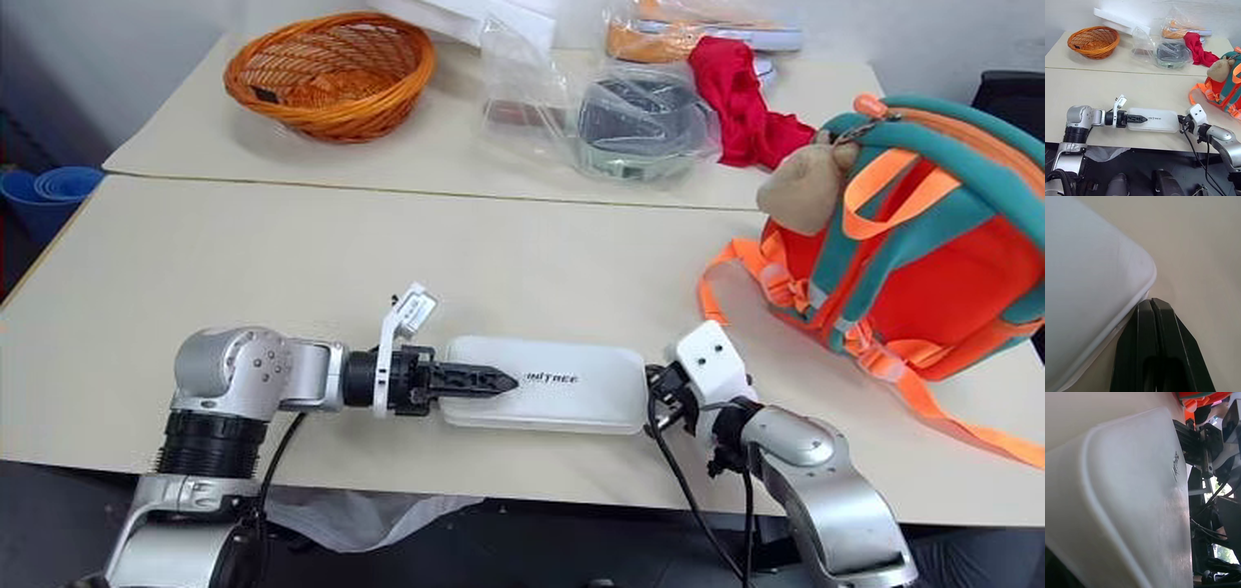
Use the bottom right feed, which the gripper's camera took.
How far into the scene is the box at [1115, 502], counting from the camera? Its depth is about 4.9 centimetres.
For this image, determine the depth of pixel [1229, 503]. 9.1 centimetres or so.
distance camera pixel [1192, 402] It's about 37.8 centimetres away.
